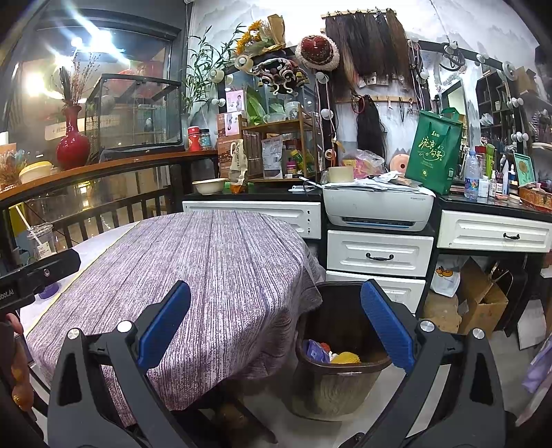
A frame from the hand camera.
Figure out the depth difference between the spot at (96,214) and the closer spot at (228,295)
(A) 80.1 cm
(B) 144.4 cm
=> (A)
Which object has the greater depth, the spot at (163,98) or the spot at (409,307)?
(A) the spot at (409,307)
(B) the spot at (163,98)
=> (B)
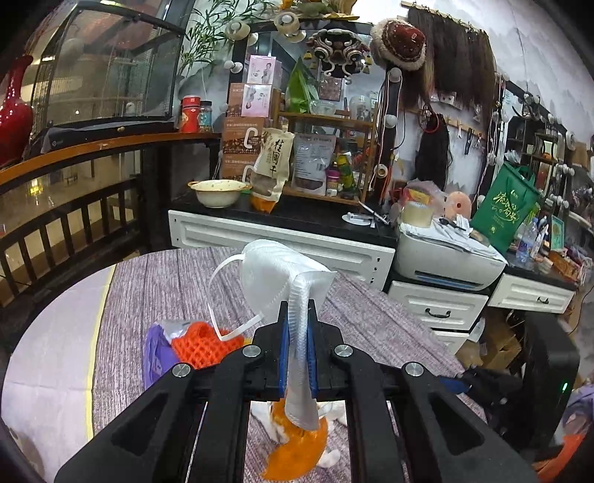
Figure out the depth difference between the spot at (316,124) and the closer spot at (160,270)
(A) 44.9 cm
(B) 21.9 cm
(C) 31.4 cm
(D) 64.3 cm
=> (C)
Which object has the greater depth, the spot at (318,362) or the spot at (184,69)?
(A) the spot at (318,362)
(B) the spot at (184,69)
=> (B)
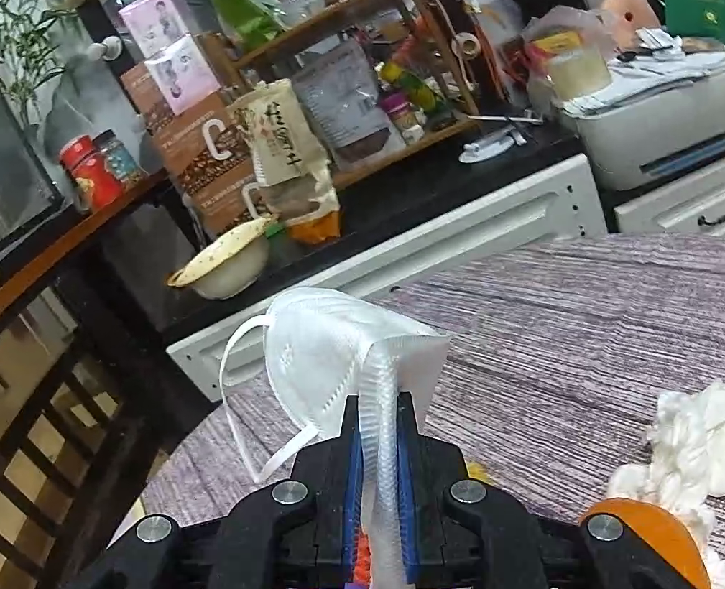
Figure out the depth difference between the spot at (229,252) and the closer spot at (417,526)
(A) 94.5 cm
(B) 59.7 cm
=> (B)
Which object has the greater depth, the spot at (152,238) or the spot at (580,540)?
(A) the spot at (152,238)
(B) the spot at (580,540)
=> (A)
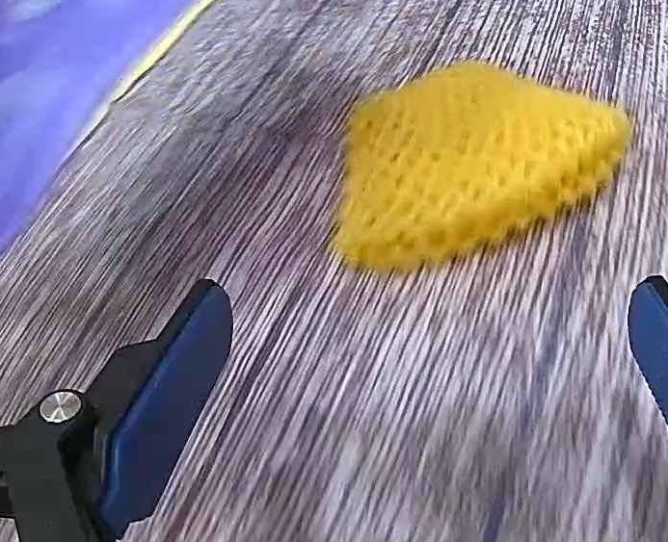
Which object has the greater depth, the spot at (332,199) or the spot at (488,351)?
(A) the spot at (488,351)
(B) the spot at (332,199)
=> (B)
